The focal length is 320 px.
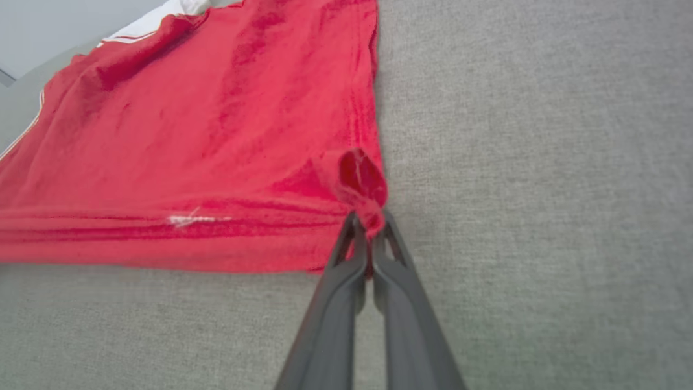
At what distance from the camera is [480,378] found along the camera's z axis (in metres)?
0.111

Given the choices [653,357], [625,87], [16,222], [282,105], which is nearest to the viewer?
[653,357]

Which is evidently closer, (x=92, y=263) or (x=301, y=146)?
(x=301, y=146)

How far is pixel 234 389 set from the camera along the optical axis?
0.143m

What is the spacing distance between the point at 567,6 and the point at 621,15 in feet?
0.090

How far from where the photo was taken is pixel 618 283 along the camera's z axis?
0.107 m

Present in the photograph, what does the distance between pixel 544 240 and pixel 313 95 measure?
15.1 cm

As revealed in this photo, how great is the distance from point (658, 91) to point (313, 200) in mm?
166

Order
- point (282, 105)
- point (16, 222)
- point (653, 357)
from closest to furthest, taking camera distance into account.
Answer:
point (653, 357)
point (282, 105)
point (16, 222)

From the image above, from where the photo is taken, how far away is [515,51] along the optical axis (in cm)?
16.4

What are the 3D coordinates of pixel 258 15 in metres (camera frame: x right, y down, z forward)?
(-0.067, -0.138, 0.247)

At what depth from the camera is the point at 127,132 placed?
0.847 ft

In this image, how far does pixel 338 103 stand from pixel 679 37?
6.89 inches

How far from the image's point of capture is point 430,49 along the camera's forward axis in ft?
0.610

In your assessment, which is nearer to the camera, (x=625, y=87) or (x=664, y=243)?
(x=664, y=243)

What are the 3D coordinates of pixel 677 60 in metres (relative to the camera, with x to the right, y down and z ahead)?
(0.154, -0.063, 0.132)

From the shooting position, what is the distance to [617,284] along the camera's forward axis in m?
0.107

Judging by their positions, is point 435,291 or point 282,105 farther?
point 282,105

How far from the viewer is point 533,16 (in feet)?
0.563

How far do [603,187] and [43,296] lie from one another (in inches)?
13.03

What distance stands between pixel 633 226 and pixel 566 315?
0.144ft

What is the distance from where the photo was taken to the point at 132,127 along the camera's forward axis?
0.259 m

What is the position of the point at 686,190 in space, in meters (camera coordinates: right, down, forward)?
(0.132, -0.002, 0.110)
